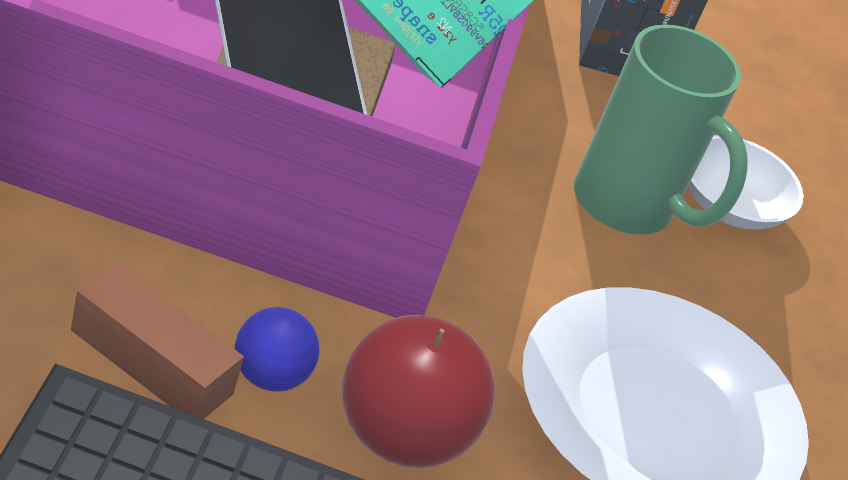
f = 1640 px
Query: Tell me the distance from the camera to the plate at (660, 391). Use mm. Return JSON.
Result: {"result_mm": 904}
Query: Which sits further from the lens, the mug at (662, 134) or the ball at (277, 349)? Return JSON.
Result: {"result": "mug"}
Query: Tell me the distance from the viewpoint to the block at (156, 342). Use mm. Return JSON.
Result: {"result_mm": 802}
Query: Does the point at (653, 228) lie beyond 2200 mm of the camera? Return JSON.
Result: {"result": false}
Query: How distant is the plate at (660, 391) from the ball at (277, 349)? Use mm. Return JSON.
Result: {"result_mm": 226}
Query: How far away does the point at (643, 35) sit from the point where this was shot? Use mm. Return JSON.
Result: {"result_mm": 955}
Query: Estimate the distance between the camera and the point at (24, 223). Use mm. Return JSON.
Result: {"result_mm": 876}
